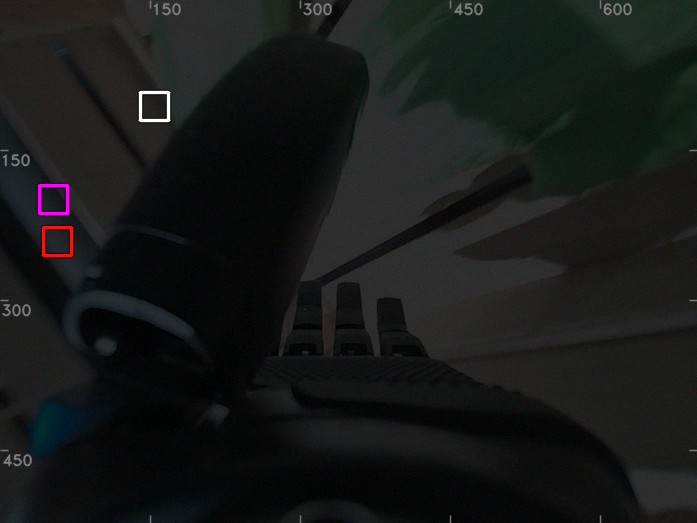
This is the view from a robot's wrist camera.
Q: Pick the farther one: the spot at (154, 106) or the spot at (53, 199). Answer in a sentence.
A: The spot at (154, 106) is further.
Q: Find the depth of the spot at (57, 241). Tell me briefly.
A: 26.2 cm from the camera.
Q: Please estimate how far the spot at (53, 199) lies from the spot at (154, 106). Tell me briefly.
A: About 11.8 cm.
